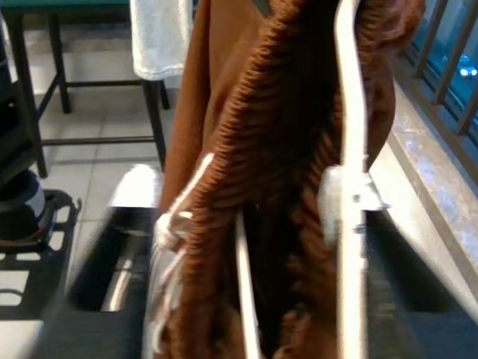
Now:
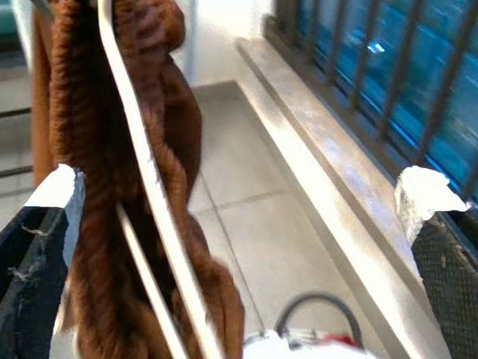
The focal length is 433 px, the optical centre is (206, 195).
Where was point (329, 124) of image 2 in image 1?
[429, 146]
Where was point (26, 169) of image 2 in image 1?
[106, 140]
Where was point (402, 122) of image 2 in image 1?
out of view
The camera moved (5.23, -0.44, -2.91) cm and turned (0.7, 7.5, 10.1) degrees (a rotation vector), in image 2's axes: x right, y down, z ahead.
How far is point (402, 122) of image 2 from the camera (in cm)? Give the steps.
In image 1: out of view, so can't triangulate
Estimated depth: about 94.6 cm
